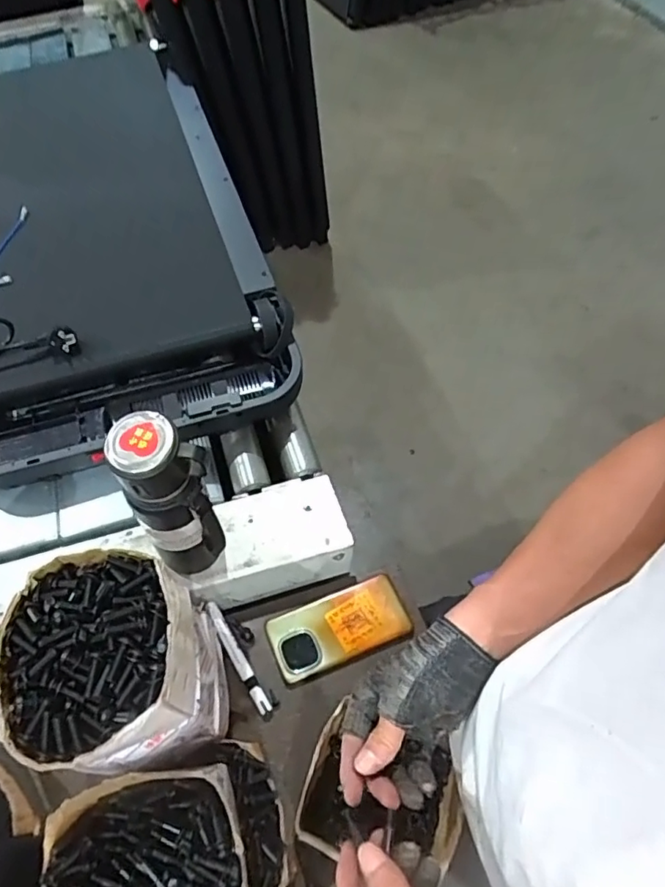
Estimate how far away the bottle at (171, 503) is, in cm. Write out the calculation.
Opposite edges: (131, 412), (211, 566)
Actual size across the line of sight: about 17.5 cm
Size in the image = sqrt((211 - 131)^2 + (566 - 412)^2) = 174 px
Focal length: about 560 px
Distance from the camera = focal length * actual size / size in the image = 560 * 17.5 / 174 = 56.3 cm
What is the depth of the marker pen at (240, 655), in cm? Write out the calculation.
Opposite edges: (204, 604), (271, 714)
Actual size across the line of sight: about 15.3 cm
Size in the image = sqrt((271 - 204)^2 + (714 - 604)^2) = 129 px
Distance from the camera = focal length * actual size / size in the image = 560 * 15.3 / 129 = 66.4 cm
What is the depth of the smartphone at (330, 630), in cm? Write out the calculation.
Opposite edges: (274, 656), (402, 603)
Actual size across the line of sight: about 16.6 cm
Size in the image = sqrt((402 - 274)^2 + (656 - 603)^2) = 139 px
Distance from the camera = focal length * actual size / size in the image = 560 * 16.6 / 139 = 66.9 cm
